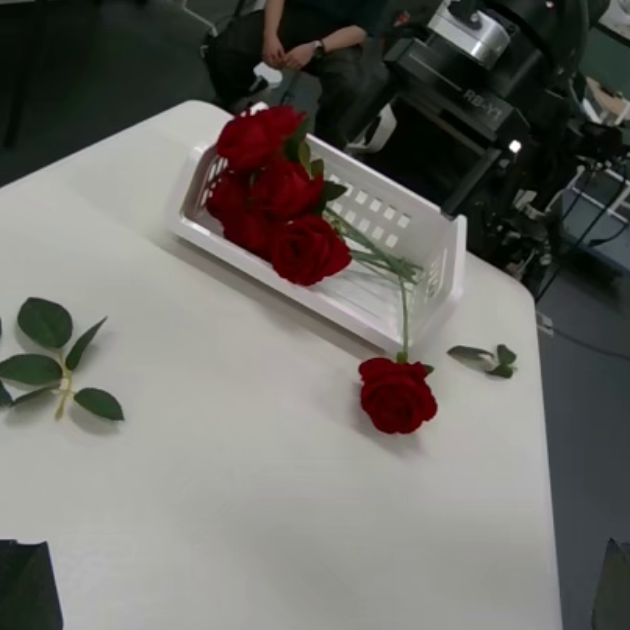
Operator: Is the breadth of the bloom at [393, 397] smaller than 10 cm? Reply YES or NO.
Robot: YES
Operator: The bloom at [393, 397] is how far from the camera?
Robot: 64.1 cm
